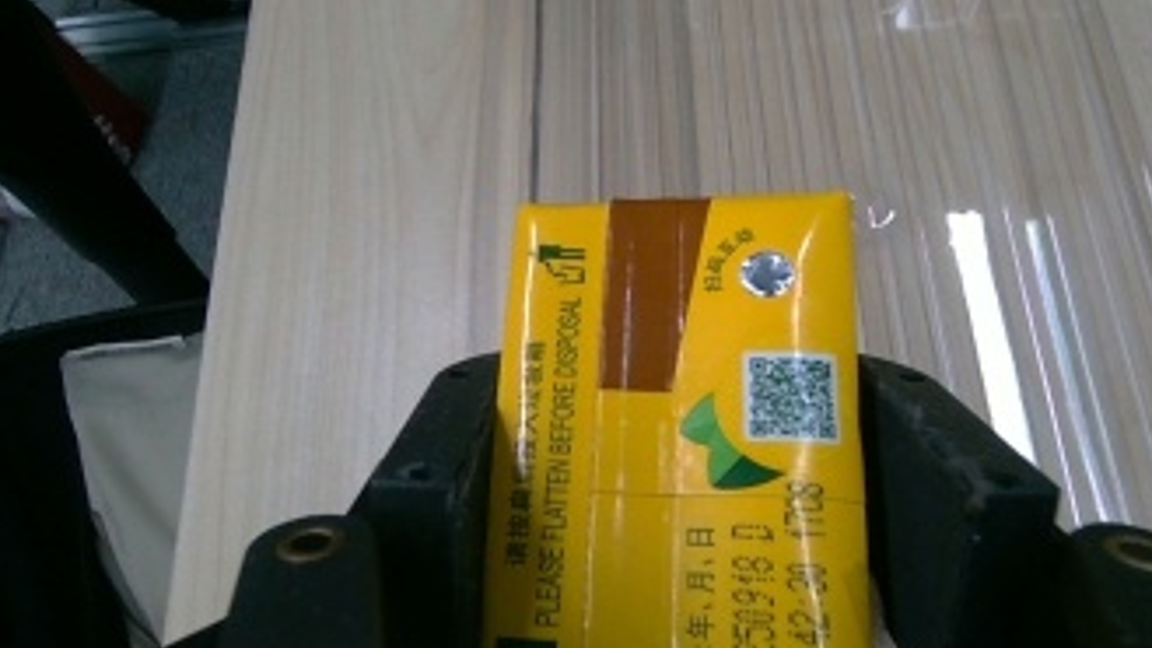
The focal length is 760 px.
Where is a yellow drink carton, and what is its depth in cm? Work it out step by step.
Pixel: (684, 457)
Endpoints: (491, 495), (862, 481)
Apparent size = sqrt((862 - 491)**2 + (495 - 481)**2) = 371 px
Real size ~ 3.2 cm
Depth = focal length * real size / apparent size = 760 * 3.2 / 371 = 6.6 cm
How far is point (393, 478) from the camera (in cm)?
6.5
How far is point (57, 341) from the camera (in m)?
0.448
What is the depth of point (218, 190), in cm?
106.3
